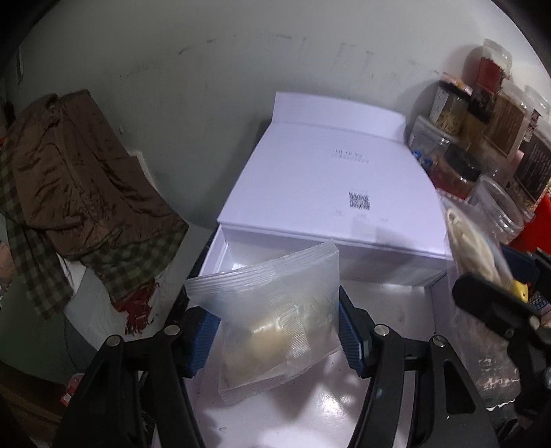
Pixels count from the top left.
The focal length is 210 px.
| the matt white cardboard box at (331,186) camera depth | 186mm. |
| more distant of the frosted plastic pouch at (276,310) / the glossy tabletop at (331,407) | The glossy tabletop. |
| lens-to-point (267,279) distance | 98mm. |
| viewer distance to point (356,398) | 122mm. |
